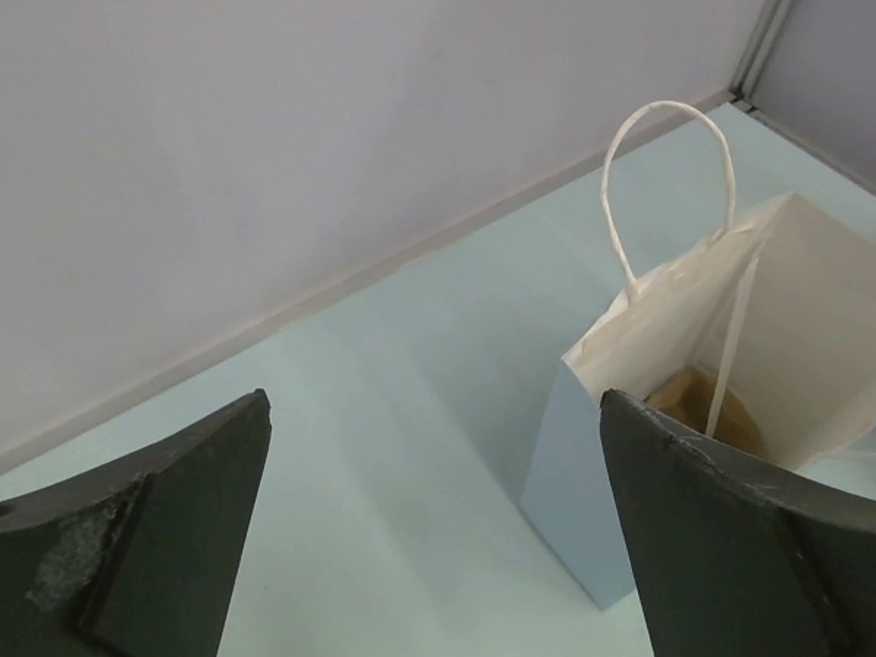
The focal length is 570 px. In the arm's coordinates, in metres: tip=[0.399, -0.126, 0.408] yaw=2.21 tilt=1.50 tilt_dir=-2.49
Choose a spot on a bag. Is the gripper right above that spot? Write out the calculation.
Bag: at (781, 305)
Spot straight below the gripper: (462, 634)
Offset right in the image ≈ 0.242 m
Offset up in the image ≈ 0.186 m
Image right, in the arm's axes = (cos(yaw), sin(yaw)) = (cos(2.21), sin(2.21)) = (-0.597, 0.803)
Image up, in the arm's axes = (-sin(yaw), cos(yaw)) = (-0.803, -0.597)
Move = offset right · image right + offset up · image up = 0.242 · (-0.597, 0.803) + 0.186 · (-0.803, -0.597) = (-0.294, 0.083) m
New position = tip + move = (0.399, -0.126) + (-0.294, 0.083) = (0.105, -0.043) m
Distance to move = √((-0.294)² + 0.083²) = 0.305 m
Lined up (within 0.02 m)? 0.305 ≥ 0.02, so no
